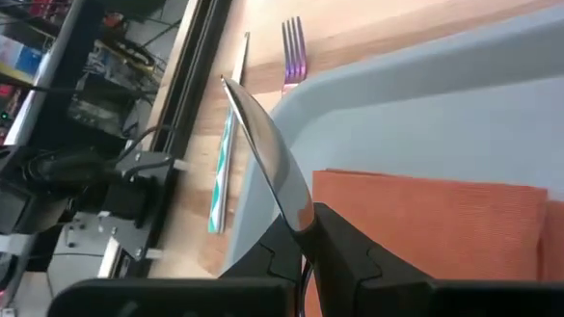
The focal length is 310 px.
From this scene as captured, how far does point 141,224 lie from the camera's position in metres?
0.367

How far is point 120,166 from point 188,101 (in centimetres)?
13.8

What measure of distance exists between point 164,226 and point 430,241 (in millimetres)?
317

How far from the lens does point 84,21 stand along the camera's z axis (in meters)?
0.826

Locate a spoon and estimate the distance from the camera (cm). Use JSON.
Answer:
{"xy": [273, 163], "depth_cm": 7.8}

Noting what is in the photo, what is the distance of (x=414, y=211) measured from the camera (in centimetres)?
14.9

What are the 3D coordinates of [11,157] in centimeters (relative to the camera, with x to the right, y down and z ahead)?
(-25.3, -0.1, 28.6)

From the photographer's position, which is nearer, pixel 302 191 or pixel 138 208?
pixel 302 191

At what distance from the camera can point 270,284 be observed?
3.5 cm

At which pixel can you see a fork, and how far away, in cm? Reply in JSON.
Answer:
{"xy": [293, 51], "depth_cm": 28.3}

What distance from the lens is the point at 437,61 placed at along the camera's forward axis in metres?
0.167

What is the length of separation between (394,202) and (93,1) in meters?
0.982

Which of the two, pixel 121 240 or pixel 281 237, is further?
pixel 121 240

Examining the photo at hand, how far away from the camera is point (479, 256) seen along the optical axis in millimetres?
126

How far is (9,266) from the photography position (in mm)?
687

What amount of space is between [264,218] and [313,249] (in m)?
0.162

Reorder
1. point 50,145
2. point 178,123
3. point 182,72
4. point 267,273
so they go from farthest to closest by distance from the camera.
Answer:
point 50,145
point 182,72
point 178,123
point 267,273

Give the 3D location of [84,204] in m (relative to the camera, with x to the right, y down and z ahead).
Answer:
(-0.210, 0.049, 0.327)

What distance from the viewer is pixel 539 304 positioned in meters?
0.036
